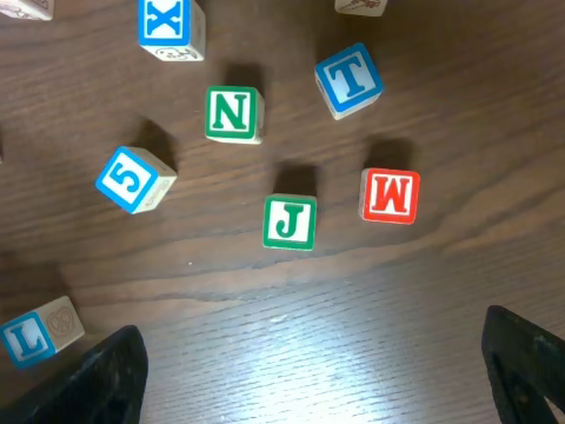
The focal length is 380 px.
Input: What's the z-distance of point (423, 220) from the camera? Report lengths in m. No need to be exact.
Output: 0.24 meters
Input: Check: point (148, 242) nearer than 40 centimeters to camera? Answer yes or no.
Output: yes
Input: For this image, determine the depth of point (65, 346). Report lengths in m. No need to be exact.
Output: 0.25 meters
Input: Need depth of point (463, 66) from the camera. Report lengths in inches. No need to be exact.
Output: 9 inches
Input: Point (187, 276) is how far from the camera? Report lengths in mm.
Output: 265 millimeters
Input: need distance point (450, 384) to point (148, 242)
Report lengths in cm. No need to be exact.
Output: 23 centimeters
